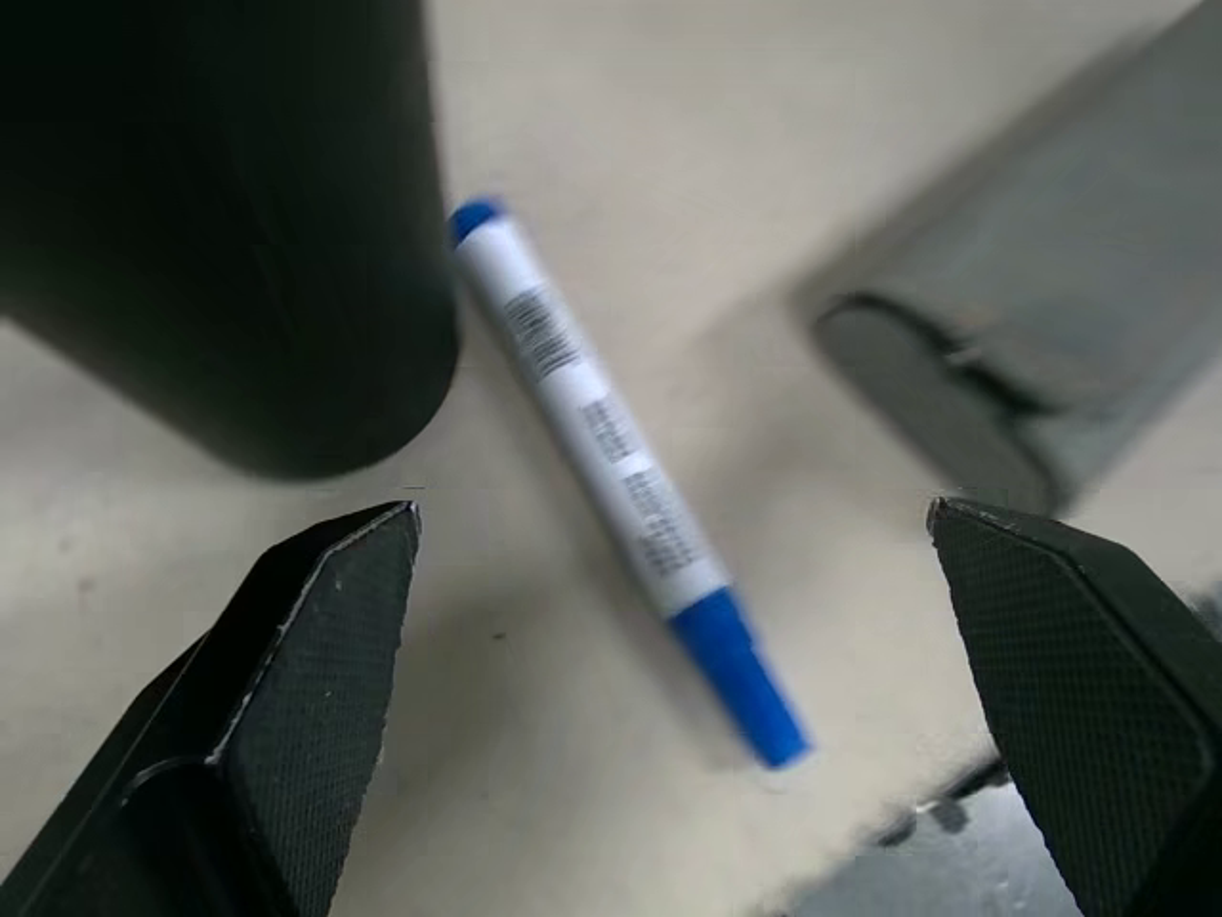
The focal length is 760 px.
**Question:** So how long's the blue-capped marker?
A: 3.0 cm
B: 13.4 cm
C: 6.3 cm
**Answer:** B

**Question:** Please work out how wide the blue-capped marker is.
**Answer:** 1.5 cm.

